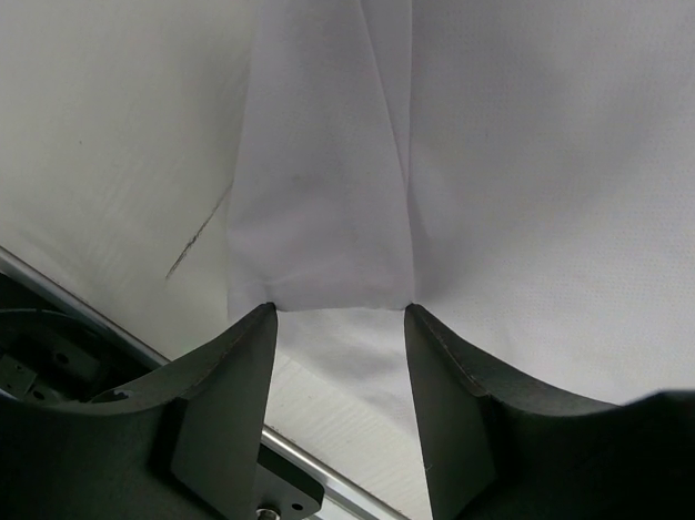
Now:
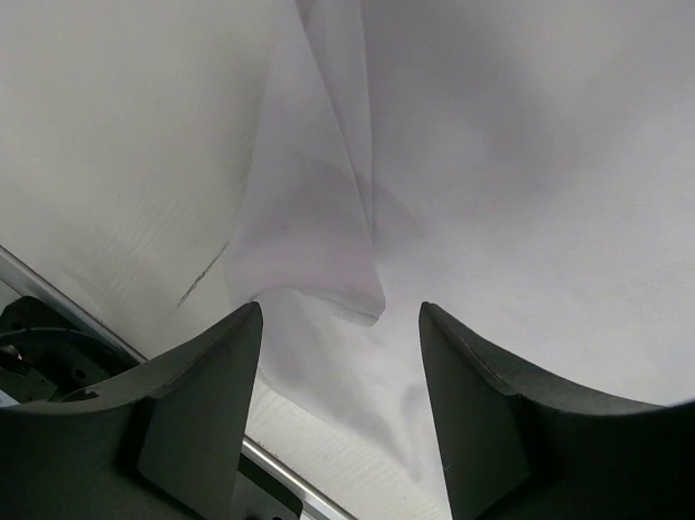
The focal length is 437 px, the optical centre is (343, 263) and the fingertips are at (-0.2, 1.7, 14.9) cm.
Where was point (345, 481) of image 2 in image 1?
[369, 462]
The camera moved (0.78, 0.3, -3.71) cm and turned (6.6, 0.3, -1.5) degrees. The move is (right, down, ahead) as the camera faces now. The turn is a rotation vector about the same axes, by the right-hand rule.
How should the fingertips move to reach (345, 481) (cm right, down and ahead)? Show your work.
Same point in image 1: (369, 462)
Lens distortion: small
Without the rotation = (369, 462) rotated by (-6.6, -0.3, 1.5) degrees = (362, 527)
Shift in y = 527 - 481 = 46 px
Pixels from centre = 527 - 263 = 264 px
Depth = (focal length × move down - pixels from centre × move ahead) / shift = (437 × 0.3 - 264 × (-3.71)) / 46 = (131.1 - (-979.44)) / 46 = 1110.54 / 46 = 24.1 cm
Right of the camera ≈ 0.1 cm
Down from the camera ≈ 12.2 cm
From the fingertips = (right, down, depth) - fingertips = (0.1, 12.2, 24.1) - (-0.2, 1.7, 14.9) = (0.3, 10.5, 9.2) cm
Between the fingers? no
